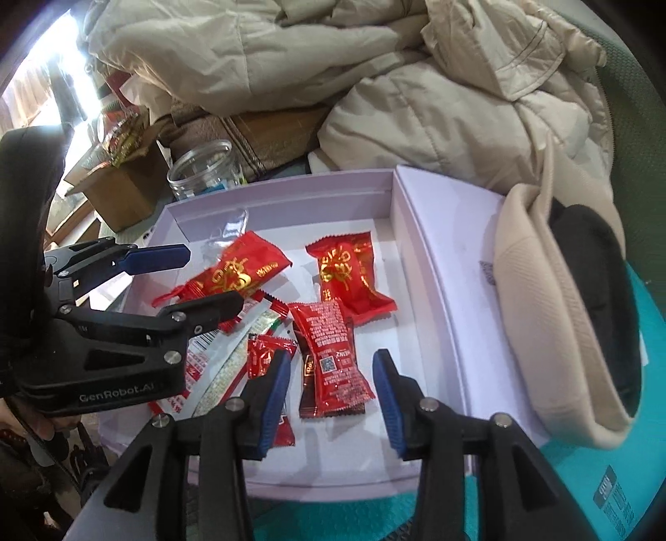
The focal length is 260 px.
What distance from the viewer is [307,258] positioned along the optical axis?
8.75 inches

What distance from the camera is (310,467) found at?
135mm

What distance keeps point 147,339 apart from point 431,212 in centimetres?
18.4

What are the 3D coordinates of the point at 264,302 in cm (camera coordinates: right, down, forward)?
(-5.1, 1.1, 19.3)

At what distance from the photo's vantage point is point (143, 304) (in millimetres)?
172

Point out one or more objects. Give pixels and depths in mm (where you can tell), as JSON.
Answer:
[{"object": "beige cap", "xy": [562, 308]}, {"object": "cardboard box", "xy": [113, 191]}, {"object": "slim red sauce packet", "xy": [333, 358], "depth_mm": 152}, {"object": "white open box", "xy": [420, 257], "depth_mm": 160}, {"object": "red-and-gold candy packet", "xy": [237, 270], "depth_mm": 175}]

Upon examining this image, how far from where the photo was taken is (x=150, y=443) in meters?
0.052

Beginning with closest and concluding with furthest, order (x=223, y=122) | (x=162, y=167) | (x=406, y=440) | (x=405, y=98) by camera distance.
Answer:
(x=406, y=440), (x=405, y=98), (x=223, y=122), (x=162, y=167)

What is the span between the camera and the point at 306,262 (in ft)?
0.721

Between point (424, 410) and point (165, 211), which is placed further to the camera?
point (165, 211)

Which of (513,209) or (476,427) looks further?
(513,209)

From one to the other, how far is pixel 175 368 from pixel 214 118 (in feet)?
1.056

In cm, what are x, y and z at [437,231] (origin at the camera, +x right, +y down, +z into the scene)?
(7.0, -3.7, 15.4)

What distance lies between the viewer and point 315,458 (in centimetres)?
13.8

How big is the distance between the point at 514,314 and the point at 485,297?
0.89 inches

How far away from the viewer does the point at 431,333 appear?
0.148 meters

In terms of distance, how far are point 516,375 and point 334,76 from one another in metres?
0.312

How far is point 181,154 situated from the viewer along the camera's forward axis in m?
0.281
